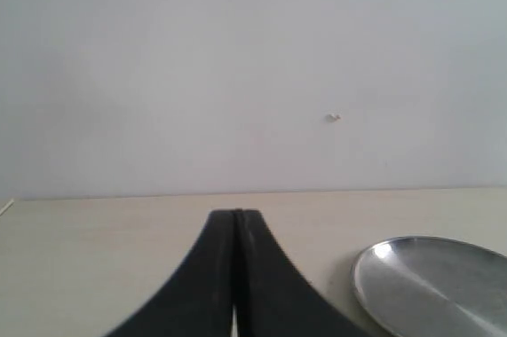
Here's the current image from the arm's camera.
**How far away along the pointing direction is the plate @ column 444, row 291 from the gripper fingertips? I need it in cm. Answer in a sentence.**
Along the tool axis, the plate @ column 444, row 291 sits beyond the tool tip by 26.7 cm.

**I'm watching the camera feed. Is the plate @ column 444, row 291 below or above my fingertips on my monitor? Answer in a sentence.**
In the image, the plate @ column 444, row 291 is below the fingertips.

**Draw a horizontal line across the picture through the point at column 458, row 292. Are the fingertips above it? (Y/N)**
Y.

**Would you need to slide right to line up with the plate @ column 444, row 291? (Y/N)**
Y.

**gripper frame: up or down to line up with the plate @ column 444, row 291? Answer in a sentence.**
In gripper coordinates, the vertical direction toward the plate @ column 444, row 291 is down.

